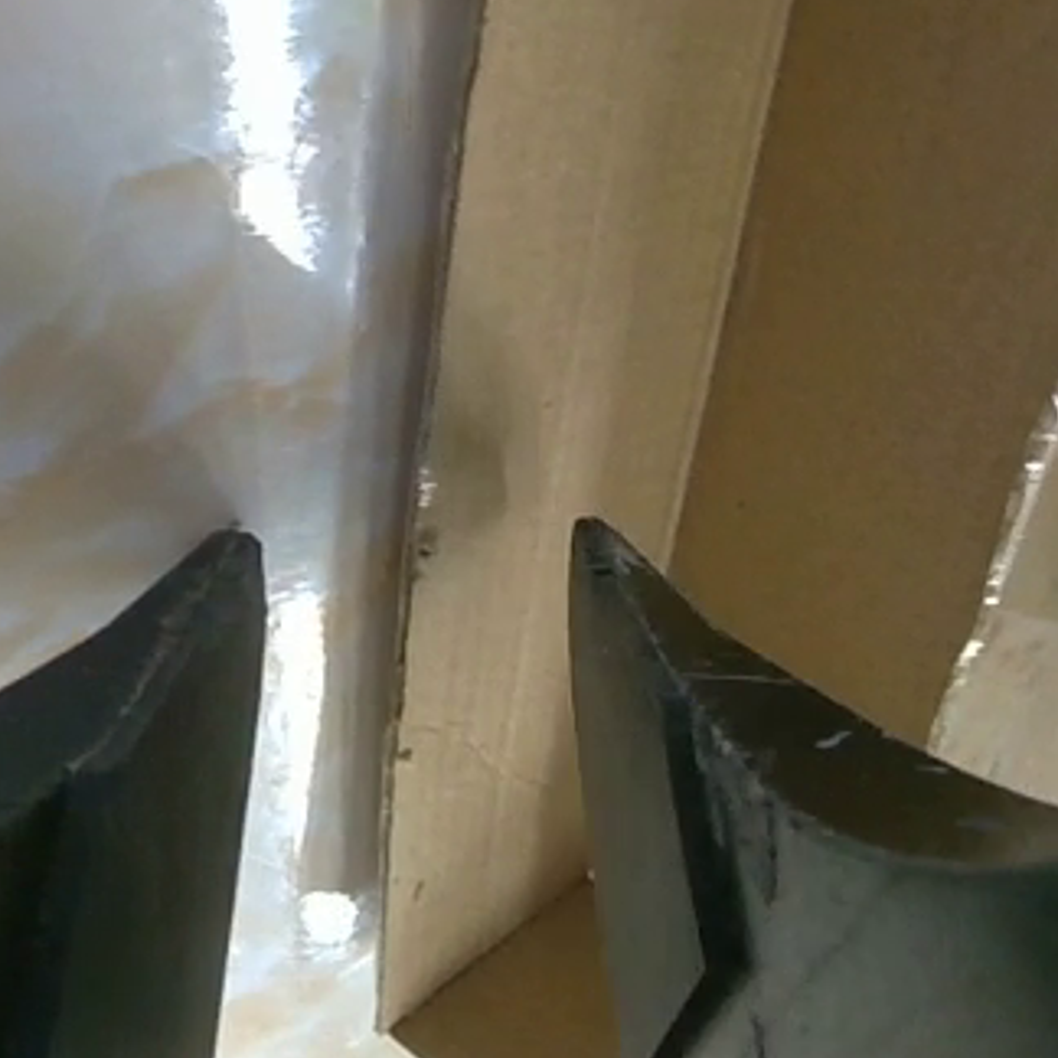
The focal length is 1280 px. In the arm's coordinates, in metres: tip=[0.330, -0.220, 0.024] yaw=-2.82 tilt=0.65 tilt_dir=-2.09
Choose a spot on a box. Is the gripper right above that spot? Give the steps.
Box: pixel (942, 220)
Going straight down, the gripper lands at: (367, 515)
Gap right in the picture ≈ 0.054 m
Gap up in the picture ≈ 0.039 m
Picture right, in the arm's axes = (cos(yaw), sin(yaw)) = (cos(-2.82), sin(-2.82)) = (-0.949, -0.316)
Picture up, in the arm's axes = (-sin(yaw), cos(yaw)) = (0.316, -0.949)
Move = gap right · picture right + gap up · picture up = 0.054 · (-0.949, -0.316) + 0.039 · (0.316, -0.949) = (-0.039, -0.054) m
Target = tip + move = (0.330, -0.220) + (-0.039, -0.054) = (0.291, -0.274) m
Distance to move = √((-0.039)² + (-0.054)²) = 0.067 m
Lined up (within 0.02 m)? 0.067 ≥ 0.02, so no
